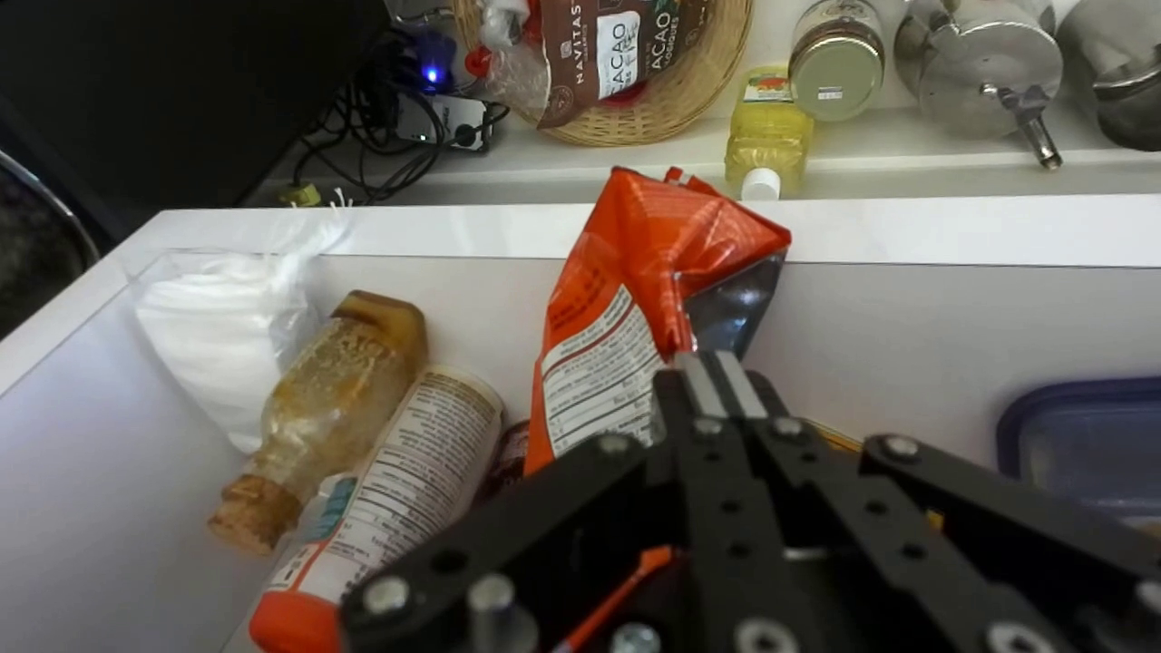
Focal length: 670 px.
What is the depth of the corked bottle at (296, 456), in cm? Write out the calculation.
True size ≈ 11.9 cm
Edges: (238, 546), (399, 301)
Apparent size = √((399 - 238)² + (546 - 301)²) = 293 px
Depth = focal length × true size / apparent size = 670 × 11.9 / 293 = 27.2 cm
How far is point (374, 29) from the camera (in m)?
0.55
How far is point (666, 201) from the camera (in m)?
0.20
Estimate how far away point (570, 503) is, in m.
0.10
